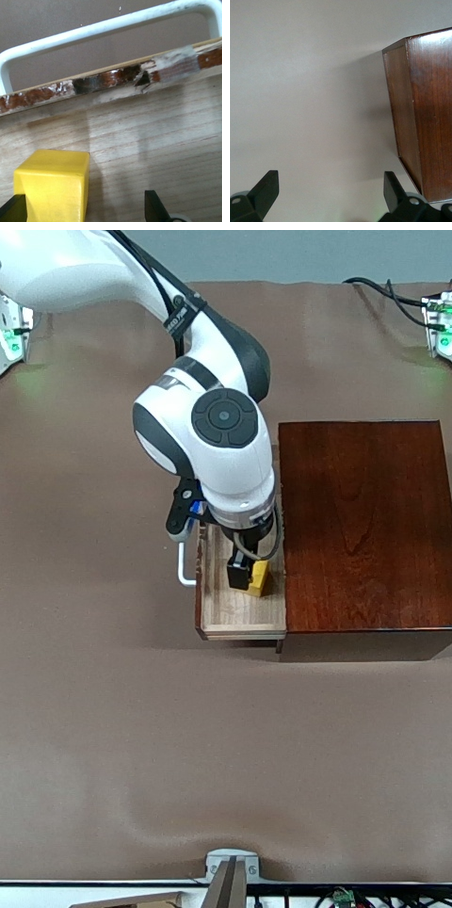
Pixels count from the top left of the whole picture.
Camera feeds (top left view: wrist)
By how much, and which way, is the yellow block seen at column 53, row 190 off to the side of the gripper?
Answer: left: 0.8 in
